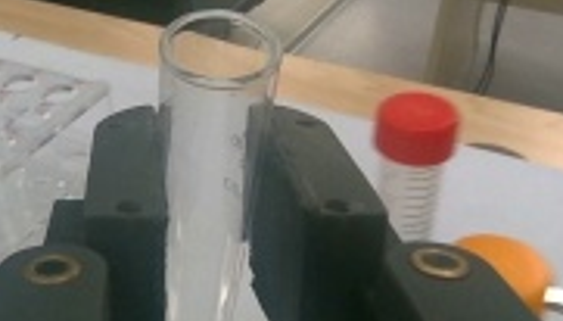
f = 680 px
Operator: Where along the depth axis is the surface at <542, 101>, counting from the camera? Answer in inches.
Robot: Roughly 75.9 inches.
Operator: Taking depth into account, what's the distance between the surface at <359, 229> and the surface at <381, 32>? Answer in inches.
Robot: About 85.9 inches, straight-line.
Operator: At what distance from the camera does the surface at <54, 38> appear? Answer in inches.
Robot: The depth is 21.6 inches.
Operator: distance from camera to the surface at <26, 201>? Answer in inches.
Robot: Around 11.2 inches.
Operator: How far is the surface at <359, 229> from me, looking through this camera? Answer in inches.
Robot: It's roughly 2.9 inches from the lens.
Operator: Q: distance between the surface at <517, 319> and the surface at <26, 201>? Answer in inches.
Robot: Approximately 10.1 inches.
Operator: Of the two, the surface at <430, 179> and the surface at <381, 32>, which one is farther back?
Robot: The surface at <381, 32> sits farther back.
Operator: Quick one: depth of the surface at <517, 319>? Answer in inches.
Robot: Estimated at 2.7 inches.
